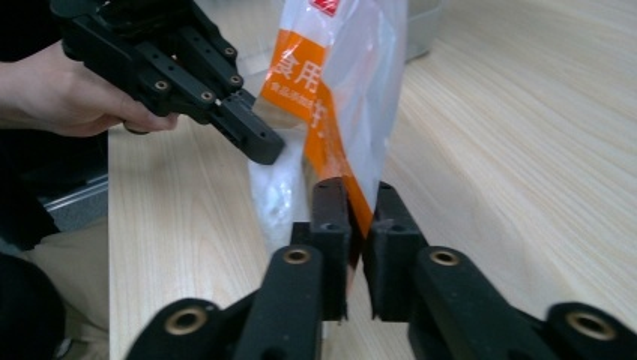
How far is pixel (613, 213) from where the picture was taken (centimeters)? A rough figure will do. 21 centimeters
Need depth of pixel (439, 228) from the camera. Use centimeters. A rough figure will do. 22 centimeters
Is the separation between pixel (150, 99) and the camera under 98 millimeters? no
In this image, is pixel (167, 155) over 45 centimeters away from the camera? no
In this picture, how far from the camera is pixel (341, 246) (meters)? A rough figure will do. 0.07 meters
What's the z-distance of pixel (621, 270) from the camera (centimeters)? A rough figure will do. 18 centimeters
